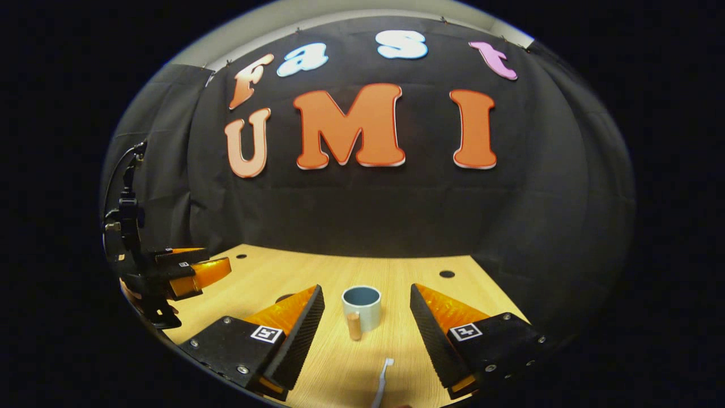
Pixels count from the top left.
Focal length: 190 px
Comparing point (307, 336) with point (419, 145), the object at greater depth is point (419, 145).
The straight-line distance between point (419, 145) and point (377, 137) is 5.0 inches.
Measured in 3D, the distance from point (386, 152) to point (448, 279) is 18.6 inches.
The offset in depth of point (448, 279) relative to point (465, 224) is -3.6 inches.
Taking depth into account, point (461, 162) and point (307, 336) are 22.8 inches apart.
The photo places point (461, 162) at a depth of 19.0 inches.
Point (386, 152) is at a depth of 20.3 inches.
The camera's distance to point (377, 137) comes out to 19.7 inches.
